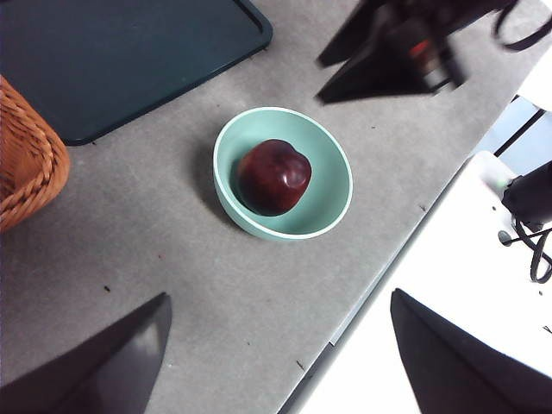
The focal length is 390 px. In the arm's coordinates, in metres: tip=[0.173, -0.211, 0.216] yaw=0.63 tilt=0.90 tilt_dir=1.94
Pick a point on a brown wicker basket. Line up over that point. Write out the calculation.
Brown wicker basket: pixel (33, 153)
Spot straight below the gripper: (201, 372)
Gap right in the picture ≈ -0.127 m
Gap up in the picture ≈ 0.118 m
Picture right, in the arm's axes = (cos(yaw), sin(yaw)) = (cos(0.63), sin(0.63)) = (0.808, 0.589)
Picture up, in the arm's axes = (-sin(yaw), cos(yaw)) = (-0.589, 0.808)
Move = gap right × picture right + gap up × picture up = -0.127 × (0.808, 0.589) + 0.118 × (-0.589, 0.808) = (-0.172, 0.021) m
New position = tip + move = (0.173, -0.211) + (-0.172, 0.021) = (0.001, -0.190) m
Distance to move = √((-0.172)² + 0.021²) = 0.173 m
Lined up before moving (within 0.02 m)? 0.173 ≥ 0.02, so no
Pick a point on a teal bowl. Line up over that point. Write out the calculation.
Teal bowl: pixel (323, 206)
Spot straight below the gripper: (201, 372)
Gap right in the picture ≈ 0.089 m
Gap up in the picture ≈ 0.133 m
Picture right, in the arm's axes = (cos(yaw), sin(yaw)) = (cos(0.63), sin(0.63)) = (0.808, 0.589)
Picture up, in the arm's axes = (-sin(yaw), cos(yaw)) = (-0.589, 0.808)
Move = gap right × picture right + gap up × picture up = 0.089 × (0.808, 0.589) + 0.133 × (-0.589, 0.808) = (-0.006, 0.160) m
New position = tip + move = (0.173, -0.211) + (-0.006, 0.160) = (0.167, -0.051) m
Distance to move = √((-0.006)² + 0.160²) = 0.160 m
Lined up before moving (within 0.02 m)? 0.160 ≥ 0.02, so no
